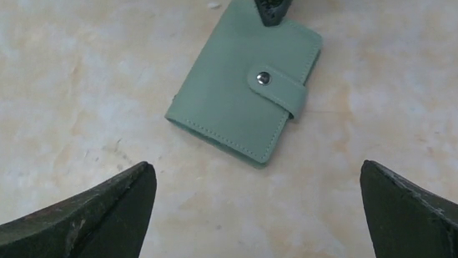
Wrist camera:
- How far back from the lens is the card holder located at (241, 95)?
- 24.8 cm.
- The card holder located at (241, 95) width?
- 8.2 cm.
